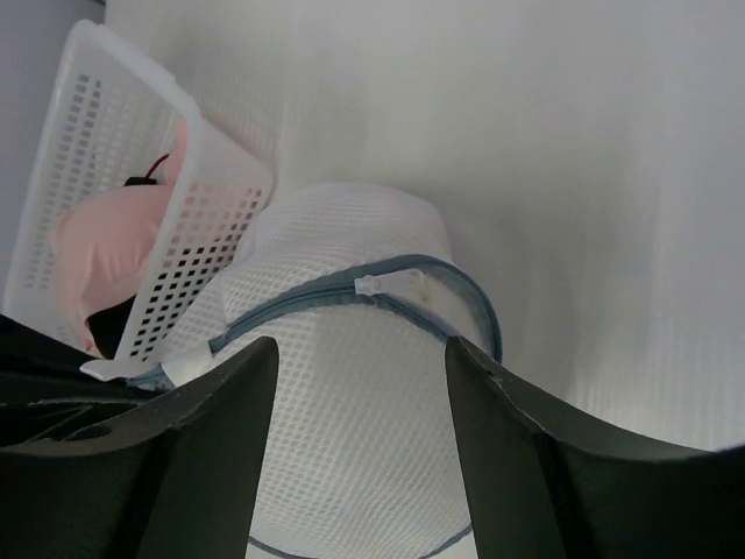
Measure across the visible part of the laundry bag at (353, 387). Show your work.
Actual size ~ 20.7 cm
Endpoints: (242, 238), (463, 536)
Size in the image = sqrt((463 - 242)**2 + (536 - 238)**2) = 371 px
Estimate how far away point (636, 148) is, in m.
0.232
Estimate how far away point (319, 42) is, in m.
0.374
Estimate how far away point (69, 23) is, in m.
0.659
